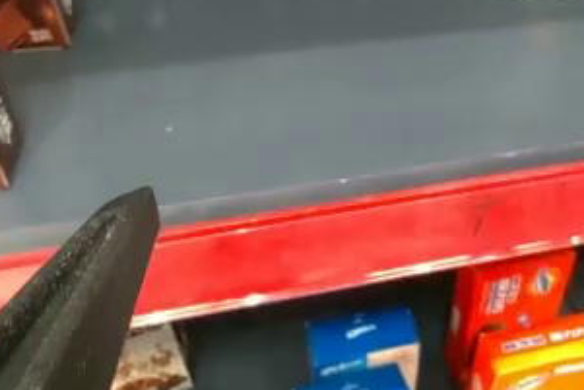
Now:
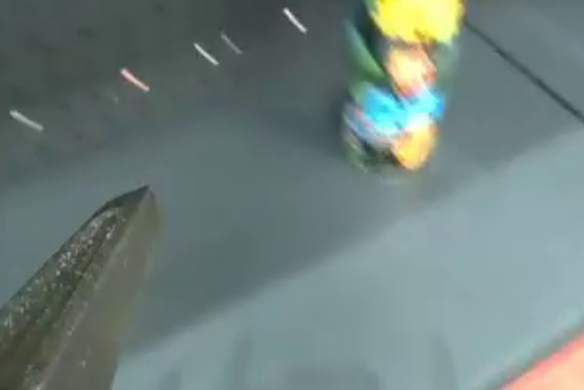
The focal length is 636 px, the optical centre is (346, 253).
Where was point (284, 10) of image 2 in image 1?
out of view
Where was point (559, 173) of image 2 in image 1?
out of view
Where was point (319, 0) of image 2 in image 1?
out of view
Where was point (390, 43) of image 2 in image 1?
out of view
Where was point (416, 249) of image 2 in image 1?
[540, 43]
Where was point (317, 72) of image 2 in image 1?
out of view
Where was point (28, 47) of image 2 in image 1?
out of view
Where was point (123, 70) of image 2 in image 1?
out of view
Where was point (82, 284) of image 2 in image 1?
on the gripper
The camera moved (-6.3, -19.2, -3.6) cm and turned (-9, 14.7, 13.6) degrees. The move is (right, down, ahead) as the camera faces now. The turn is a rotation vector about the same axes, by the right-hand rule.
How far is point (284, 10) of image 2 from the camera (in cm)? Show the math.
Same point in image 1: out of view, so can't triangulate
Depth by eye ≈ 44.3 cm
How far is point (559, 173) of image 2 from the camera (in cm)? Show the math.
Same point in image 1: out of view, so can't triangulate
Depth by eye ≈ 44.1 cm
